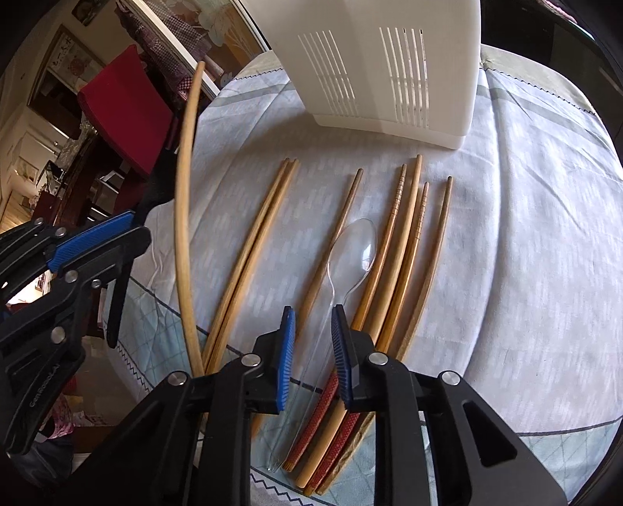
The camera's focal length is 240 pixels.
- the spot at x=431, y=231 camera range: 13.5 centimeters
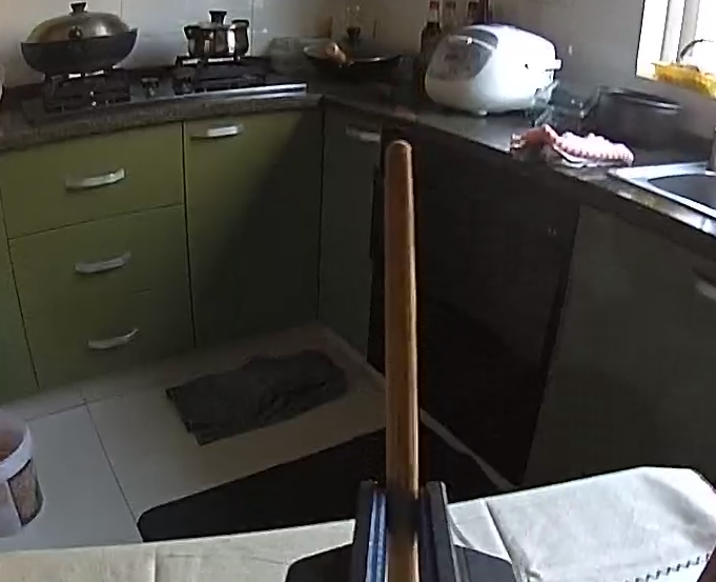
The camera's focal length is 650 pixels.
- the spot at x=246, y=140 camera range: 164.8 centimeters
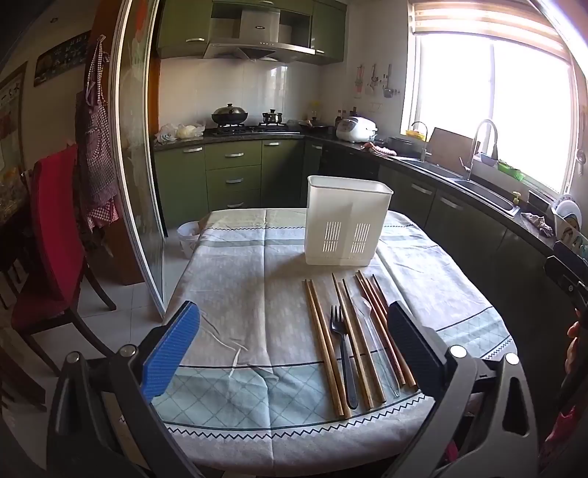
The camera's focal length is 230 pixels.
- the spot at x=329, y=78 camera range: 200.2 centimeters
